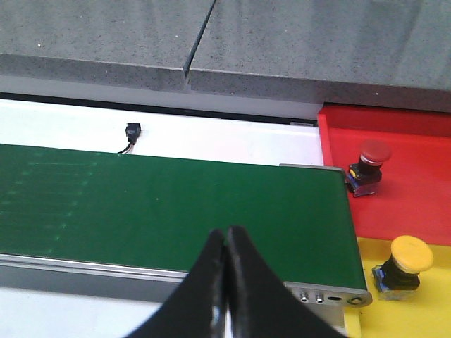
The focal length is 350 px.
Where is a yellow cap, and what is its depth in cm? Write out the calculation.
Position in the image: (412, 255)
Edges: (404, 235), (419, 271)
Span in the image = √((419 − 404)² + (271 − 235)²) = 39 px
True span ≈ 3.6 cm
Depth = focal length × true span / span in the image = 350 × 3.6 / 39 = 32.3 cm
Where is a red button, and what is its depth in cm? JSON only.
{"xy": [375, 151], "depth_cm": 43.3}
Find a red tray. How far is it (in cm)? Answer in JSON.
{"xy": [411, 204], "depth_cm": 47.1}
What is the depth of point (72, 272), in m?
0.338
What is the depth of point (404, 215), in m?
0.458
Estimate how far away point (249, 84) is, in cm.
53.5
